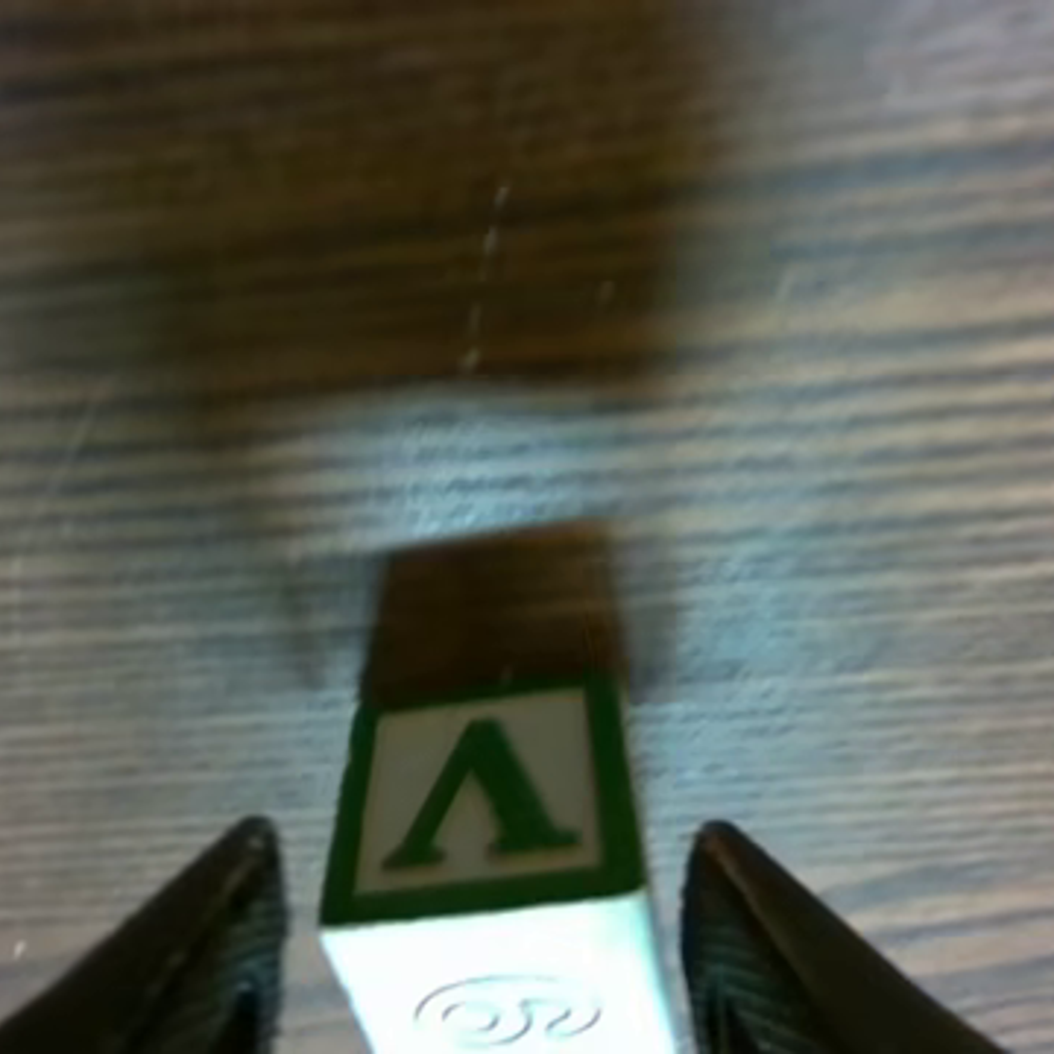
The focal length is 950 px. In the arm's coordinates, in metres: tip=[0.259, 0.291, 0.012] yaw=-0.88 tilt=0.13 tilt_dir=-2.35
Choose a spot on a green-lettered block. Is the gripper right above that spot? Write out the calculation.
Green-lettered block: pixel (490, 853)
Where the gripper would land: (478, 871)
Gap right in the picture ≈ 0.001 m
Gap up in the picture ≈ 0.008 m
Picture right, in the arm's axes = (cos(yaw), sin(yaw)) = (cos(-0.88), sin(-0.88)) = (0.637, -0.771)
Picture up, in the arm's axes = (-sin(yaw), cos(yaw)) = (0.771, 0.637)
Move = gap right × picture right + gap up × picture up = 0.001 × (0.637, -0.771) + 0.008 × (0.771, 0.637) = (0.007, 0.004) m
Target = tip + move = (0.259, 0.291) + (0.007, 0.004) = (0.266, 0.295) m
Distance to move = √(0.007² + 0.004²) = 0.008 m
Lined up (within 0.02 m)? 0.008 < 0.02, so yes
